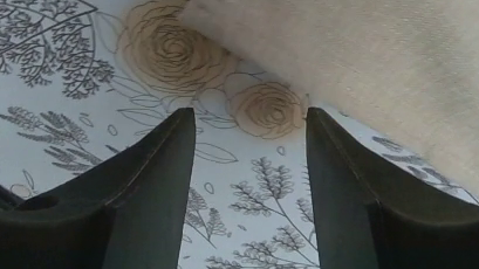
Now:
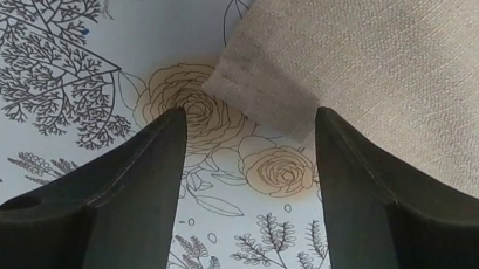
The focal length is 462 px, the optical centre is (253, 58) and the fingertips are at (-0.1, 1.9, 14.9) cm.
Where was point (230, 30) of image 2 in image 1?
out of view
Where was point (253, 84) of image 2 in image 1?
[230, 15]
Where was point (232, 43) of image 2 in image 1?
out of view
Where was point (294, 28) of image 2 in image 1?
out of view
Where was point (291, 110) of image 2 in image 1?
[271, 41]
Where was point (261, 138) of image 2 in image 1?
[245, 75]
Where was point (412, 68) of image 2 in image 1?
out of view
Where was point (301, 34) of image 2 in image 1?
out of view
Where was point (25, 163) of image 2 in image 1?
[15, 118]
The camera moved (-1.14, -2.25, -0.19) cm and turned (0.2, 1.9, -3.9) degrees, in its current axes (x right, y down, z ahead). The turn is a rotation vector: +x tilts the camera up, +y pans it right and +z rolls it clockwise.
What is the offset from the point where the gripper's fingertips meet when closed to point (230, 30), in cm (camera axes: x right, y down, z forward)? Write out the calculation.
Same point in image 1: out of view, so can't triangulate
Depth by eye ≈ 14.0 cm
Right of the camera = (x - centre x) * depth / focal length = (230 - 253) * 14.0 / 462 = -0.7 cm
Down from the camera = (y - centre y) * depth / focal length = (30 - 58) * 14.0 / 462 = -0.8 cm
From the fingertips = (right, down, depth) - fingertips = (-0.7, -0.8, 14.0) - (-0.1, 1.9, 14.9) = (-0.6, -2.7, -0.9) cm
Between the fingers? no
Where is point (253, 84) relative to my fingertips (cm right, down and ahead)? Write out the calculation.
Same point in image 1: (230, 15)
Lens distortion: small
Corrected for the turn = (230, 15) rotated by (-0.2, -1.9, 3.9) degrees = (218, 15)
Shift in y = 15 - 84 = -69 px
Pixels from centre = 15 - 58 = -43 px
Depth = (focal length * move down - pixels from centre * move ahead) / shift = (462 * (-2.25) - (-43) * (-0.19)) / (-69) = (-1039.5 - 8.17) / (-69) = -1047.67 / (-69) = 15.2 cm
Right of the camera = (x - centre x) * depth / focal length = (253 - 253) * 15.2 / 462 = 0.0 cm
Down from the camera = (y - centre y) * depth / focal length = (84 - 58) * 15.2 / 462 = 0.9 cm
From the fingertips = (right, down, depth) - fingertips = (0.0, 0.9, 15.2) - (-0.1, 1.9, 14.9) = (0.1, -1.0, 0.3) cm
Between the fingers? maybe
